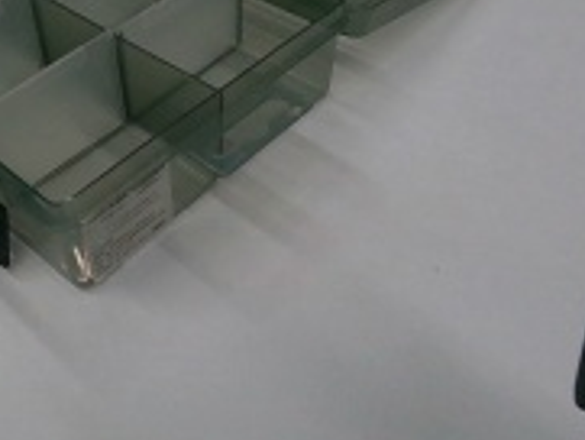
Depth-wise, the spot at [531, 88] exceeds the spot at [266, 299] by 7.4 cm.
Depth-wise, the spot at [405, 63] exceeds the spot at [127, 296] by 8.5 cm.
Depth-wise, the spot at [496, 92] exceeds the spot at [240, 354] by 8.5 cm.
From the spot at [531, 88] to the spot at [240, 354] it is 16.3 cm.
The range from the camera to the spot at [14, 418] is 18.2 cm.
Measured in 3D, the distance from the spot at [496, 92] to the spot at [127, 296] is 16.5 cm.
